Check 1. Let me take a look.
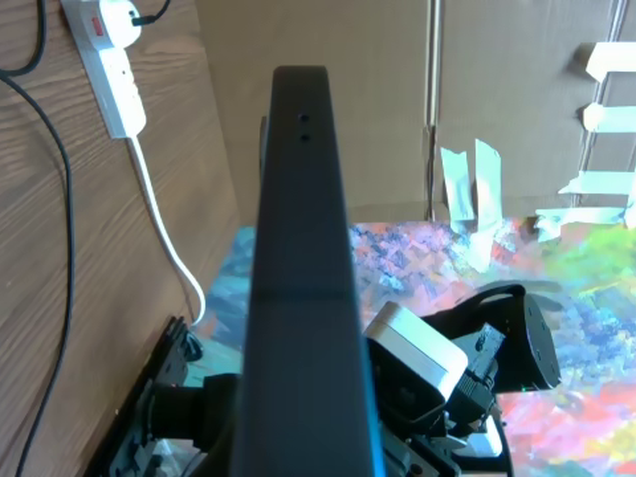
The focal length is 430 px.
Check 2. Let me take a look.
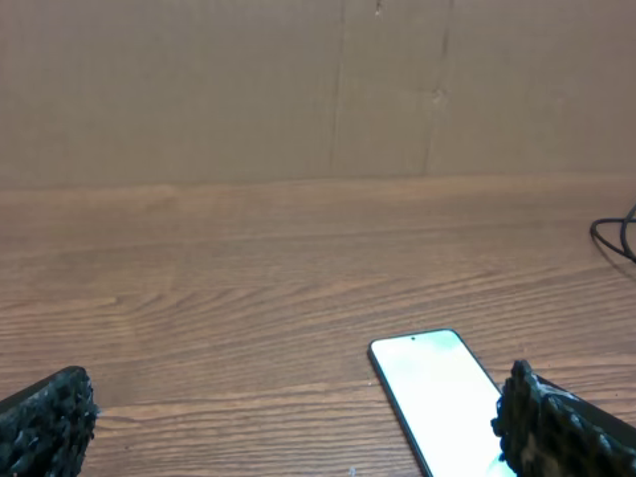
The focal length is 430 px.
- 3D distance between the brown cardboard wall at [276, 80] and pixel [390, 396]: 42.6 centimetres.
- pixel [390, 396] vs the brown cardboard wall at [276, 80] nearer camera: Pixel [390, 396].
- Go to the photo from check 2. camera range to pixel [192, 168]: 59.8 centimetres.
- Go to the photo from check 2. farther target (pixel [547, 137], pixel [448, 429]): Pixel [547, 137].
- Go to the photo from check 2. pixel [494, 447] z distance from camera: 26.3 centimetres.
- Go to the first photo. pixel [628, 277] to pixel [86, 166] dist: 114.4 centimetres.
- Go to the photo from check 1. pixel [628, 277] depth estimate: 102.4 centimetres.
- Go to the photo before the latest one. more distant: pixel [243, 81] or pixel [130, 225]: Pixel [243, 81].
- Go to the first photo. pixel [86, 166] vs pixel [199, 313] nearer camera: Pixel [86, 166].
